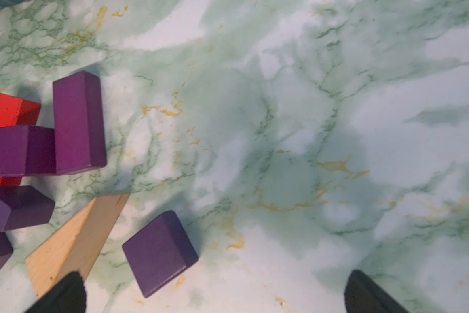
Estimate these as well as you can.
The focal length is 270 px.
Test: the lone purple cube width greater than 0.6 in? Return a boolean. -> True
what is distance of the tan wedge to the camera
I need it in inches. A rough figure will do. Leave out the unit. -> 6
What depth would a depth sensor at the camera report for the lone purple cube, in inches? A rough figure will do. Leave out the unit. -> 6
